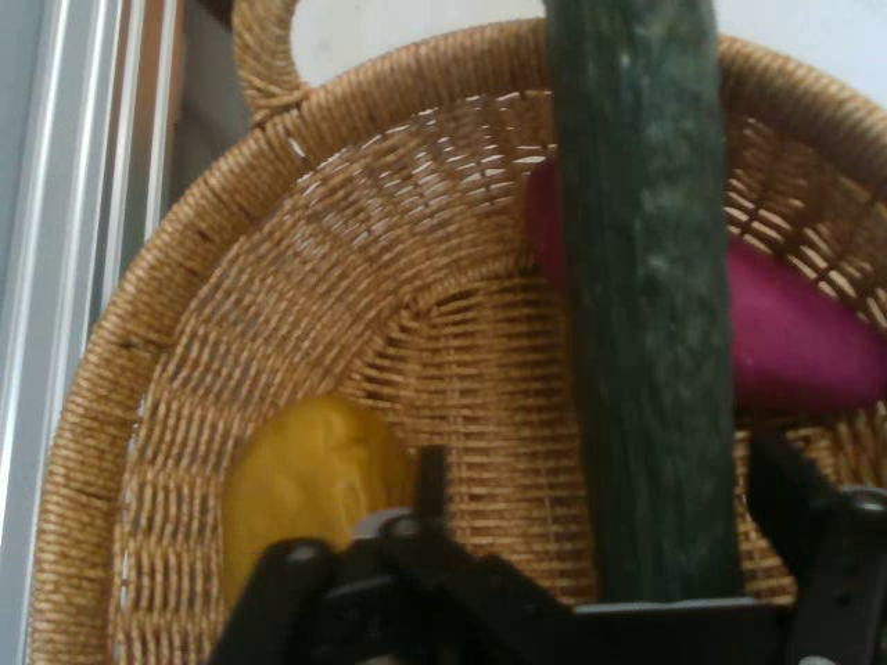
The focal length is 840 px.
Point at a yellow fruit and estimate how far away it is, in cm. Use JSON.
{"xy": [312, 478], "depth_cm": 22.8}
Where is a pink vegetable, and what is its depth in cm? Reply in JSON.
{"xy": [798, 338], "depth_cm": 21.6}
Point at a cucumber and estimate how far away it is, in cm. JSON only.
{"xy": [645, 277], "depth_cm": 17.9}
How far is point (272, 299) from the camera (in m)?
0.273
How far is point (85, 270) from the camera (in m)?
0.444
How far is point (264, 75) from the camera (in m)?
0.238
